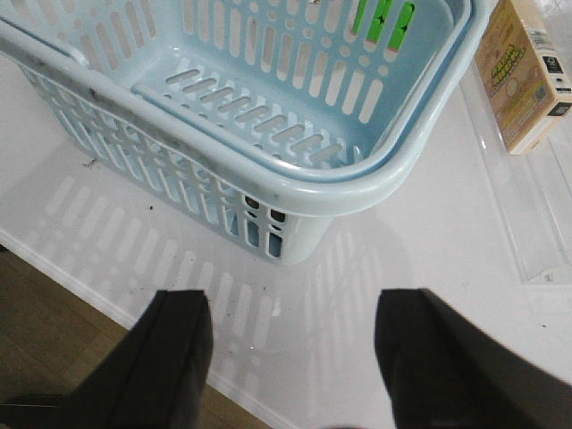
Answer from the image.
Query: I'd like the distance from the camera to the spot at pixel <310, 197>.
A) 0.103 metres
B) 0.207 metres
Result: B) 0.207 metres
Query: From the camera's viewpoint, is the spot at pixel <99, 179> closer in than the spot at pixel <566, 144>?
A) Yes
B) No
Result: A) Yes
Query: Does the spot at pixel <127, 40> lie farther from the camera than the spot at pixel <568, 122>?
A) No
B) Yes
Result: A) No
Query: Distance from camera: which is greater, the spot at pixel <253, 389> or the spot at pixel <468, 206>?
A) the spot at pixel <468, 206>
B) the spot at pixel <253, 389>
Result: A) the spot at pixel <468, 206>
